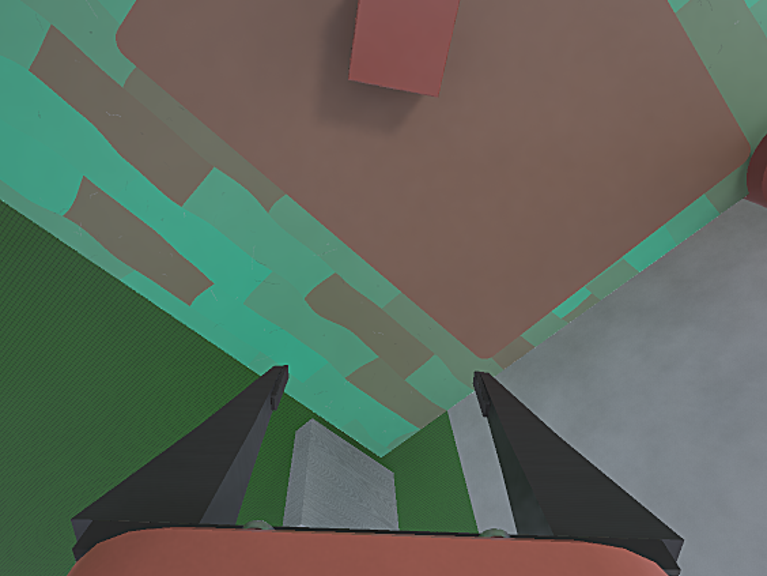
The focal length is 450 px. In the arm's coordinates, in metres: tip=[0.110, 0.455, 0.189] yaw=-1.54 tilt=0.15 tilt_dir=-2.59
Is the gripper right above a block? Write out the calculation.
Block: at (403, 30)
Going straight down, the gripper lands at: (362, 158)
Gap right in the picture ≈ 0.025 m
Gap up in the picture ≈ 0.089 m
Picture right, in the arm's axes = (cos(yaw), sin(yaw)) = (cos(-1.54), sin(-1.54)) = (0.031, -1.000)
Picture up, in the arm's axes = (-sin(yaw), cos(yaw)) = (1.000, 0.031)
Move = gap right × picture right + gap up × picture up = 0.025 × (0.031, -1.000) + 0.089 × (1.000, 0.031) = (0.090, -0.022) m
New position = tip + move = (0.110, 0.455) + (0.090, -0.022) = (0.200, 0.433) m
Distance to move = √(0.090² + (-0.022)²) = 0.093 m
Lined up (within 0.02 m)? 0.093 ≥ 0.02, so no
